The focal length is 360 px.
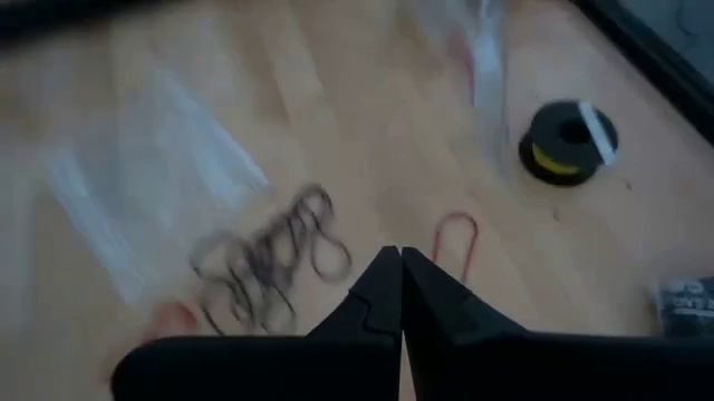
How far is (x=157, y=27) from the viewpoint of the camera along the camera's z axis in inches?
17.20

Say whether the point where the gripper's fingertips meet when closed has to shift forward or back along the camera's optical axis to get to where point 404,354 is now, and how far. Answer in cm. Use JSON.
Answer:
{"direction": "forward", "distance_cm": 15.1}

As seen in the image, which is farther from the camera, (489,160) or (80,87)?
(80,87)

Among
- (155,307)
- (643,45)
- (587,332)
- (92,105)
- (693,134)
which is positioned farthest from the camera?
(92,105)

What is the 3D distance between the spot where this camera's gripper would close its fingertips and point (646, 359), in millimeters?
77

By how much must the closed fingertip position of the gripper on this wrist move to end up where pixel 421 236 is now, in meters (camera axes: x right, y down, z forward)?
(0.039, 0.010, 0.190)

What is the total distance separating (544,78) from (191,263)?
377 millimetres

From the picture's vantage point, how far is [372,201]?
0.316 m

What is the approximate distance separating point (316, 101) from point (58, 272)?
0.275 meters

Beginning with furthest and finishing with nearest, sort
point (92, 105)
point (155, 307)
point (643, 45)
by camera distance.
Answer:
1. point (92, 105)
2. point (643, 45)
3. point (155, 307)

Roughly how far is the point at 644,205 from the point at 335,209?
0.258 metres

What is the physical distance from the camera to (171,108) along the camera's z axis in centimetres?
37.7

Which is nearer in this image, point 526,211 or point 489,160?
point 526,211

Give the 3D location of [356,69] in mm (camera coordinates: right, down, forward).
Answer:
(-5, -141, 385)

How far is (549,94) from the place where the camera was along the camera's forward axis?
1.161 ft

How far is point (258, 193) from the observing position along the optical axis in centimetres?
32.6

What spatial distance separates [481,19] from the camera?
40.5 cm

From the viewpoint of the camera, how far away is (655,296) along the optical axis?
24.9 centimetres

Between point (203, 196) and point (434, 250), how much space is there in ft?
0.691

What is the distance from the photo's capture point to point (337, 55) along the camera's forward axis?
0.396 meters

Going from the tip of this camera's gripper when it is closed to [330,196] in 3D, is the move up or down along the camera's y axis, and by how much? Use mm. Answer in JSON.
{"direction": "up", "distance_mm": 23}

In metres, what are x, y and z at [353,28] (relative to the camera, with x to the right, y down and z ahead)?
(-0.009, -0.199, 0.413)

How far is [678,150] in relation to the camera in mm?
317

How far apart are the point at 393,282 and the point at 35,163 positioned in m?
0.439

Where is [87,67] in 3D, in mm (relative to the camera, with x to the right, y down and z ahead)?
(-316, -156, 414)

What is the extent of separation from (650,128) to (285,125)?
0.343 m

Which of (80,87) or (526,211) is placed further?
(80,87)
